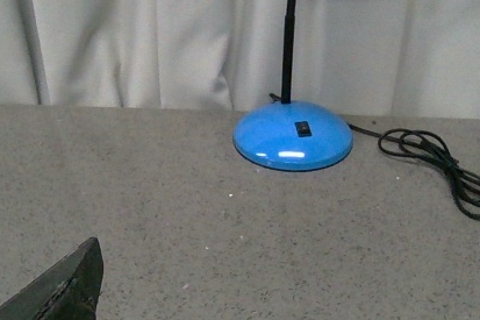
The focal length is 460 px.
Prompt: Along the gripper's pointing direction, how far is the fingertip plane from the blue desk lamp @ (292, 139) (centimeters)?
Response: 38.9cm

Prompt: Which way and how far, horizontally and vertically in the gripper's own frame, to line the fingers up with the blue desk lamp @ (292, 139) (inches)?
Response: 1.7in right; 7.5in down

